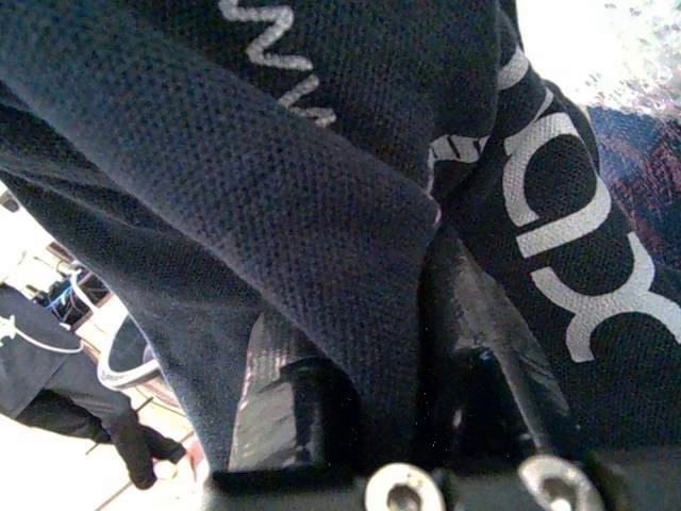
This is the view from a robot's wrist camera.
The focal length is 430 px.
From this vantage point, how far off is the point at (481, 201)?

about 3.7 in

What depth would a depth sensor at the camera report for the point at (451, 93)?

about 2.7 in

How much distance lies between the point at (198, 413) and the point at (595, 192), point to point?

about 4.4 in

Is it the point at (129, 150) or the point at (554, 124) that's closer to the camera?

the point at (129, 150)

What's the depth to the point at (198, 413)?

about 4.7 in

